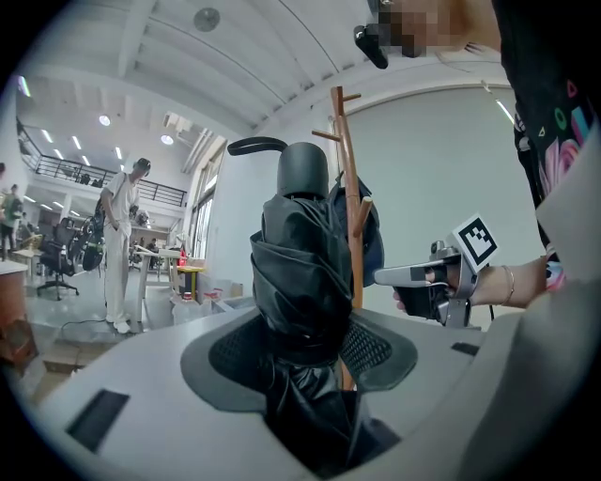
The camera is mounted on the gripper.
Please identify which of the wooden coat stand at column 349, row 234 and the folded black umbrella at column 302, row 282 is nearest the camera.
folded black umbrella
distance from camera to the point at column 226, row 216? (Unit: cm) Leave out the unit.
209.3
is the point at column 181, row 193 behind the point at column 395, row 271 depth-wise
Yep
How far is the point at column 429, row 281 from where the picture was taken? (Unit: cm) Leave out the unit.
15.0
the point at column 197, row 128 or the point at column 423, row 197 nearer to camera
point at column 423, row 197
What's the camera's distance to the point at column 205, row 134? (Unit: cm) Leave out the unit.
369.6
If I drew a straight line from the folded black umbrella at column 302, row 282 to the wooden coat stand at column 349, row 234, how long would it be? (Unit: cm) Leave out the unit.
25.6
